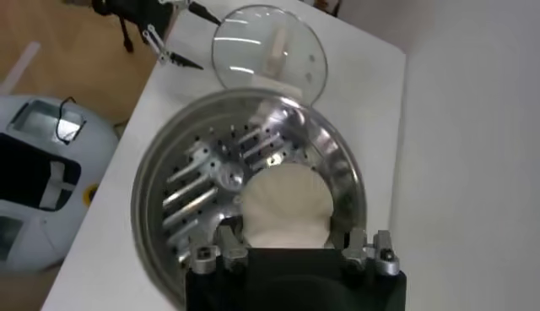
3D dist the perforated tray at <202, 182> to the surface at <18, 109>: 0.952m
farther one between the surface at <46, 219> and the perforated tray at <202, 182>: the surface at <46, 219>
true distance the surface at <46, 219> to the surface at <197, 133>: 0.784m
depth to the surface at <355, 85>: 0.710m
measured depth of the surface at <305, 15>: 0.727m
the surface at <487, 288> distance from lens: 0.401m
farther from lens, the surface at <505, 28> or the surface at <18, 109>: the surface at <18, 109>
